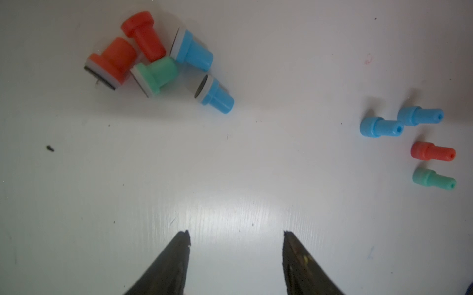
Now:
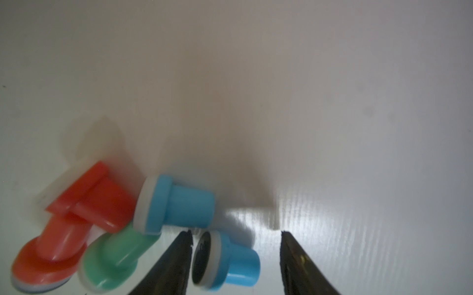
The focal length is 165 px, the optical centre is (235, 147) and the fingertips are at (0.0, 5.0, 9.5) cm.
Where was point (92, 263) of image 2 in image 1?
[144, 70]
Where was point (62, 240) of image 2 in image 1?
[123, 55]
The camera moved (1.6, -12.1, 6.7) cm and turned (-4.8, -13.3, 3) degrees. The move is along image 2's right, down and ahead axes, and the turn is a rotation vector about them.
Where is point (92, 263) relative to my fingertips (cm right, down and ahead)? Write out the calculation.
In image 1: (144, 70)
Lens distortion: small
Corrected for the turn = (144, 70) rotated by (4.8, 13.3, -3) degrees = (183, 65)
Parallax in y = 65 − 263 = -198 px
Pixels from centre = 65 − 147 = -82 px
Depth = (focal length × move down − pixels from centre × move ahead) / parallax = (165 × (-12.1) − (-82) × 6.7) / (-198) = (-1996.5 − (-549.4)) / (-198) = -1447.1 / (-198) = 7.3 cm
Right of the camera ≈ -6.3 cm
Down from the camera ≈ 4.8 cm
Offset = (right, down, depth) − fingertips = (-6.3, 4.8, 7.3) − (0.0, 5.0, 9.5) = (-6.3, -0.2, -2.2) cm
Would closing now pinch that exact spot? no
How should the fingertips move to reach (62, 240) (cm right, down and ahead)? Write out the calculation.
In image 1: (123, 55)
Lens distortion: small
Corrected for the turn = (123, 55) rotated by (4.8, 13.3, -3) degrees = (164, 53)
Parallax in y = 53 − 240 = -187 px
Pixels from centre = 53 − 147 = -94 px
Depth = (focal length × move down − pixels from centre × move ahead) / parallax = (165 × (-12.1) − (-94) × 6.7) / (-187) = (-1996.5 − (-629.8)) / (-187) = -1366.7 / (-187) = 7.3 cm
Right of the camera ≈ -7.7 cm
Down from the camera ≈ 3.9 cm
Offset = (right, down, depth) − fingertips = (-7.7, 3.9, 7.3) − (0.0, 5.0, 9.5) = (-7.7, -1.1, -2.2) cm
Would closing now pinch that exact spot? no
